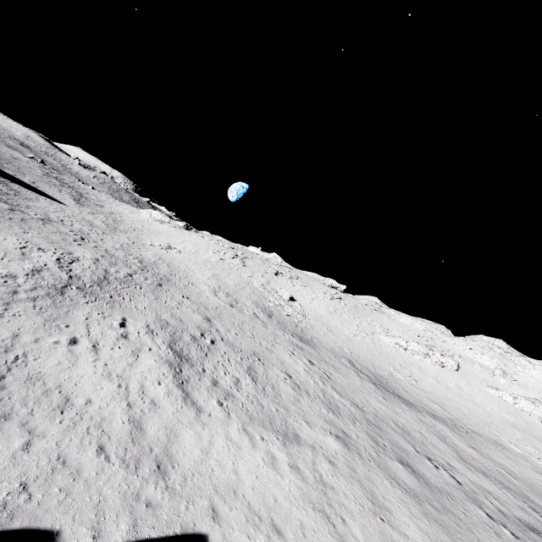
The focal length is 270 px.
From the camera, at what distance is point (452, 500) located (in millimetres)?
13414

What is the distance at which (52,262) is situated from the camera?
19.2 metres

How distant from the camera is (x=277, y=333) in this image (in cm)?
2973

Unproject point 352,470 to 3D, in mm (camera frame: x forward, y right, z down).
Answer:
(12703, 3831, 9349)

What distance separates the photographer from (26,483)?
6969mm

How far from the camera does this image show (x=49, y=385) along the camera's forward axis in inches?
400

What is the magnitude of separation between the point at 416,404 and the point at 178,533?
28841 mm

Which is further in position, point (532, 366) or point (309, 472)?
point (532, 366)

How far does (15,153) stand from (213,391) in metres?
70.6

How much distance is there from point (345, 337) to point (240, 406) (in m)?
30.6

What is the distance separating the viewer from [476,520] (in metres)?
12.6

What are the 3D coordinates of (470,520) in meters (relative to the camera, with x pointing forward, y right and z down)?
(12.48, 9.18, 11.48)

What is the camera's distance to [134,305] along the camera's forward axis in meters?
19.4

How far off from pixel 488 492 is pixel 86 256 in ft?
109

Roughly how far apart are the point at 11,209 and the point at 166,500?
30758 mm

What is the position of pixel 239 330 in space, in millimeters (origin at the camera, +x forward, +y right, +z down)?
(24469, -2867, 5391)

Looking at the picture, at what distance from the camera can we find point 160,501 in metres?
8.00

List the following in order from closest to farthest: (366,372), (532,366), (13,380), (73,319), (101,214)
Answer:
(13,380), (73,319), (366,372), (101,214), (532,366)

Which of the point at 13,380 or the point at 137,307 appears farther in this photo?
the point at 137,307

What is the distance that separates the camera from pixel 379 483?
41.4ft

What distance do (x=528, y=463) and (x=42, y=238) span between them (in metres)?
48.5

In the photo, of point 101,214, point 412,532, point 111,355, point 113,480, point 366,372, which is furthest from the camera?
point 101,214

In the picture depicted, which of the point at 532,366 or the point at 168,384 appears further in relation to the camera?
the point at 532,366
